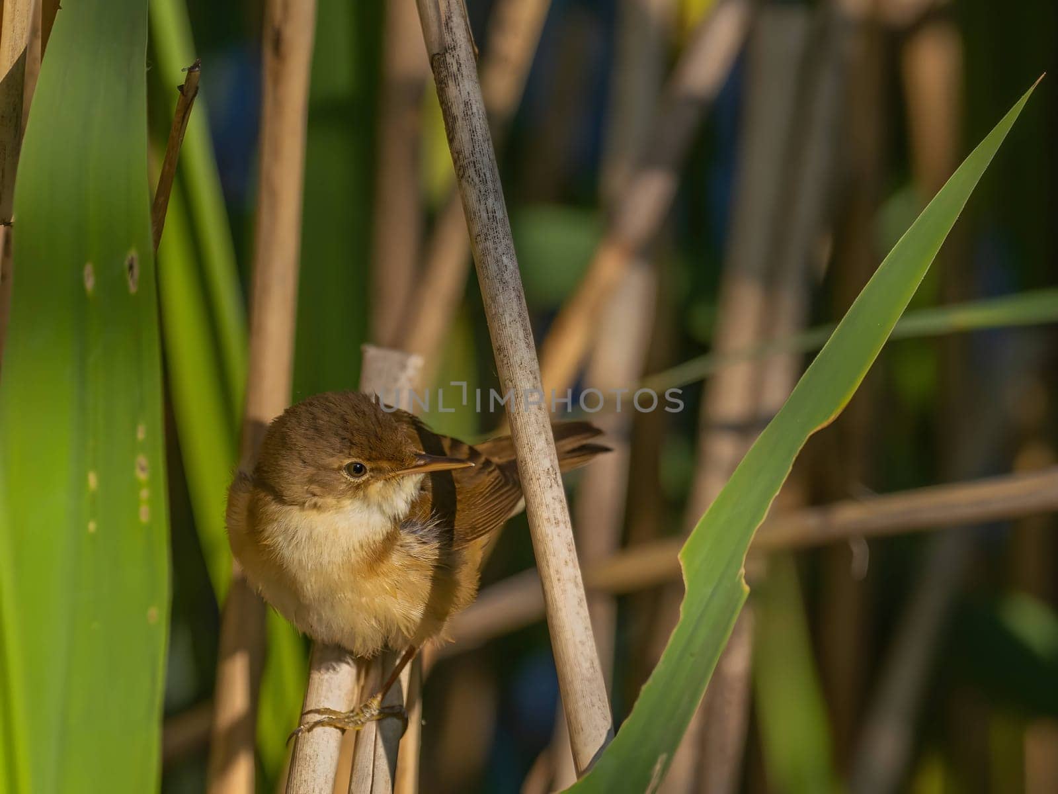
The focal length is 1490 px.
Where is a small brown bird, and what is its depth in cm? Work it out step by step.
Location: (375, 525)
Endpoints: (252, 582), (592, 427)
Apparent size = sqrt((592 - 252)**2 + (582 - 427)**2) = 374 px
Real size ~ 6.7 cm
Depth = focal length * real size / apparent size = 1490 * 6.7 / 374 = 26.7 cm
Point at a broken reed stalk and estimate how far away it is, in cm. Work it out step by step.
Location: (174, 149)
Endpoints: (155, 251), (197, 58)
Apparent size = sqrt((197 - 155)**2 + (251 - 58)**2) = 198 px
Real size ~ 3.0 cm
Depth = focal length * real size / apparent size = 1490 * 3.0 / 198 = 22.6 cm
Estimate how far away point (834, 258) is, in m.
0.346
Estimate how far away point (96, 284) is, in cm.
20.7
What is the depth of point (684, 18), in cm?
33.8
